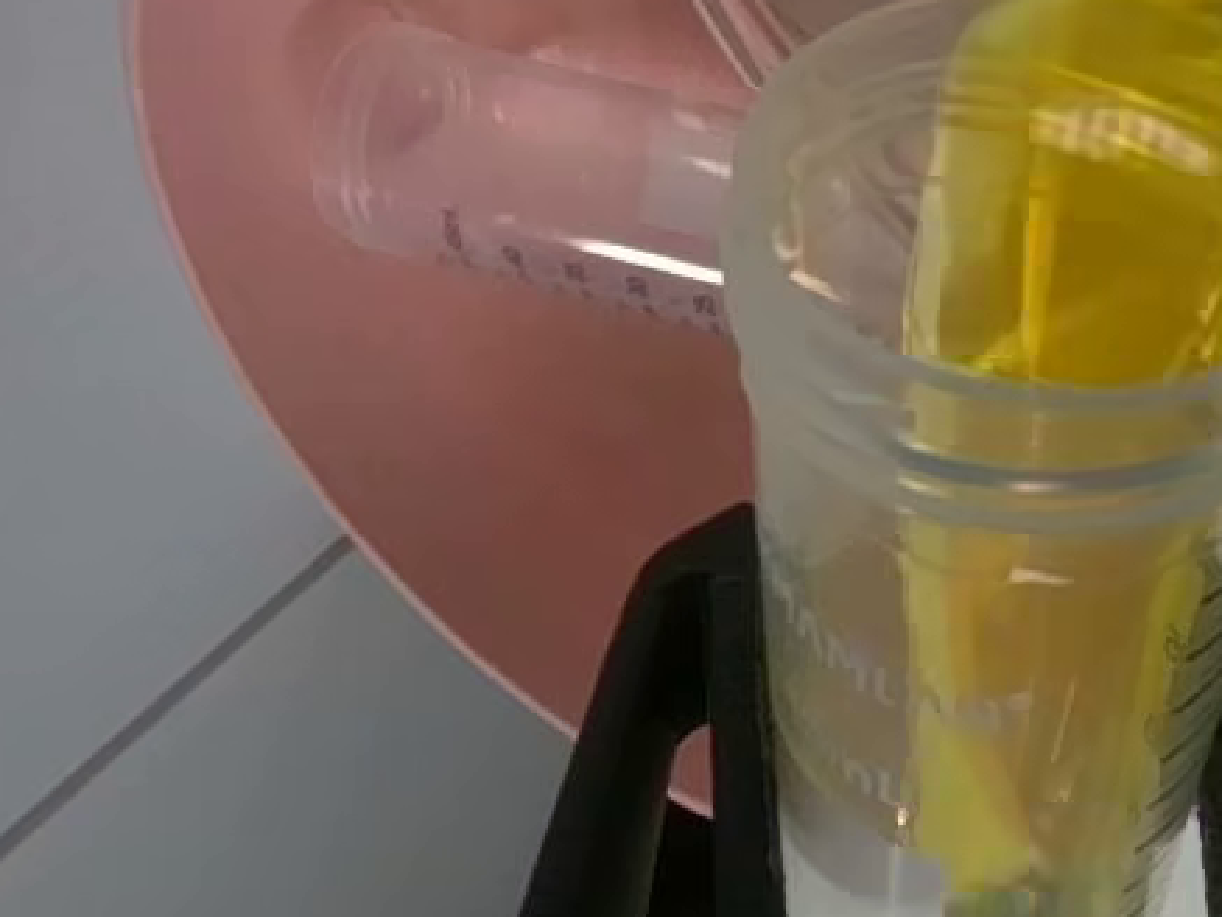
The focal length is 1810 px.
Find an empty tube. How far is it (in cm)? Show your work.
Position in the image: (499, 183)
Endpoints: (503, 276), (554, 64)
Size in pixels = sqrt((554 - 503)^2 + (276 - 64)^2) = 218 px
Physical size: about 2.8 cm
Distance = focal length * physical size / size in pixels = 1810 * 2.8 / 218 = 23.2 cm
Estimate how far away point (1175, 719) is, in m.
0.110
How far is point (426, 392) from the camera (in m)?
0.278
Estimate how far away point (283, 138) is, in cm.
24.8
